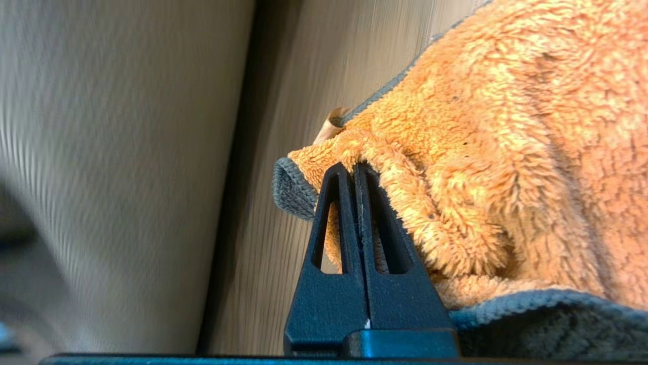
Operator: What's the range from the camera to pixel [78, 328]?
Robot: From where the picture was taken, pixel [78, 328] is about 275 millimetres away.
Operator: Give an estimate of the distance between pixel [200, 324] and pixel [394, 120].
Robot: A straight line from pixel [200, 324] to pixel [394, 120] would be 298 millimetres long.
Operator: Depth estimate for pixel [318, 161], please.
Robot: The camera sees pixel [318, 161] at a depth of 144 millimetres.
